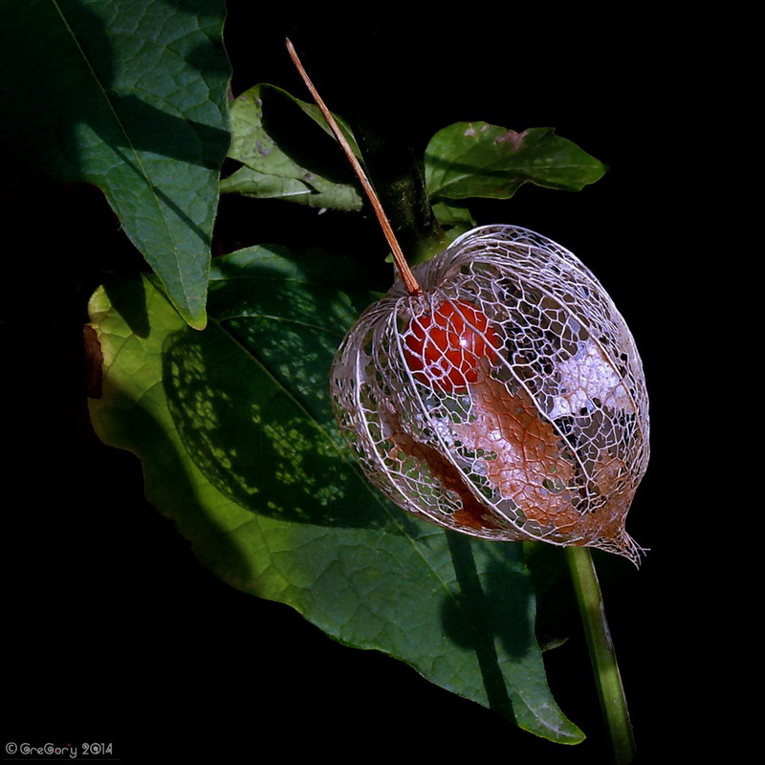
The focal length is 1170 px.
true length of the green leaf at (305,481): 9.7 cm
width of the skeletonized calyx at (500,395) in scene: 3.9 cm
3D distance between the green leaf at (305,481) and the red berry inside husk at (449,345): 4.1 cm
width across the green leaf at (305,481): 4.7 cm
more distant: the red berry inside husk at (449,345) or the green leaf at (305,481): The green leaf
the red berry inside husk at (449,345) physical width: 1.2 cm
